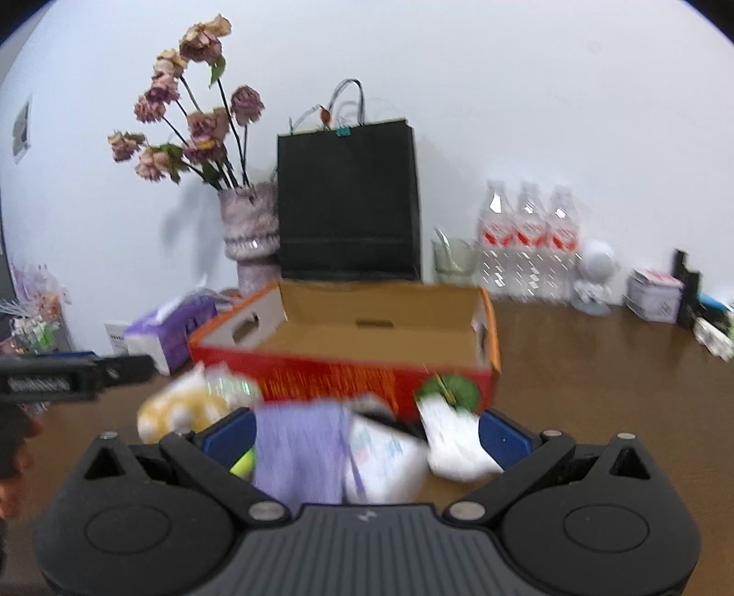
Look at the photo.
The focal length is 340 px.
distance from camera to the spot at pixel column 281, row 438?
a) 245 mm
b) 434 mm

a

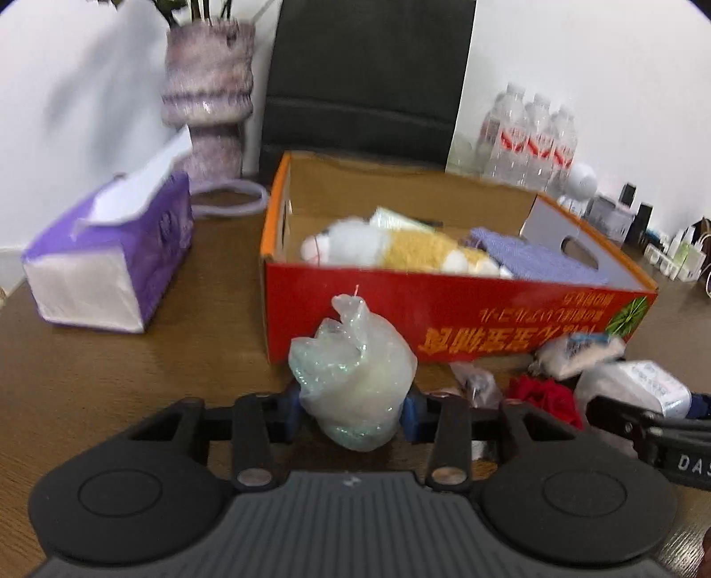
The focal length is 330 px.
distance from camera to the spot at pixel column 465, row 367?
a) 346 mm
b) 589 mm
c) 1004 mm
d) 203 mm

d

